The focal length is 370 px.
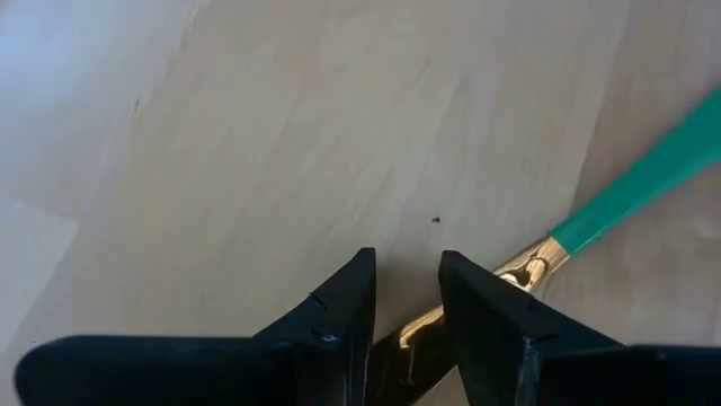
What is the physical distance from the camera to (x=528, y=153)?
3.86 inches

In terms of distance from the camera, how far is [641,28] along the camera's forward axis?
105mm

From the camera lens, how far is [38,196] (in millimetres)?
95

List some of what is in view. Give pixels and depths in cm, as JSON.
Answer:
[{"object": "slim green handle", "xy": [637, 182], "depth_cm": 9.5}]

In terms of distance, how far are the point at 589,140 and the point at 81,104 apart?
144 millimetres

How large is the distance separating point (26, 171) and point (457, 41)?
0.411ft

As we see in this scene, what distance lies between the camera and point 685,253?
0.093m

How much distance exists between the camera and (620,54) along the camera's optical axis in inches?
4.08

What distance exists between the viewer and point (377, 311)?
92mm

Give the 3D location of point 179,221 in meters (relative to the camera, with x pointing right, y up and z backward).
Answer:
(-0.047, -0.004, -0.093)

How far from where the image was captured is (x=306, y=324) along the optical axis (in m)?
0.063

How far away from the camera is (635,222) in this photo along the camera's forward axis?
95mm

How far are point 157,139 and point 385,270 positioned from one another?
7.4cm

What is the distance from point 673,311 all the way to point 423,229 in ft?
0.218

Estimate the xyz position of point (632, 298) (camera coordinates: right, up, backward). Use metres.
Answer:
(0.068, -0.023, -0.092)
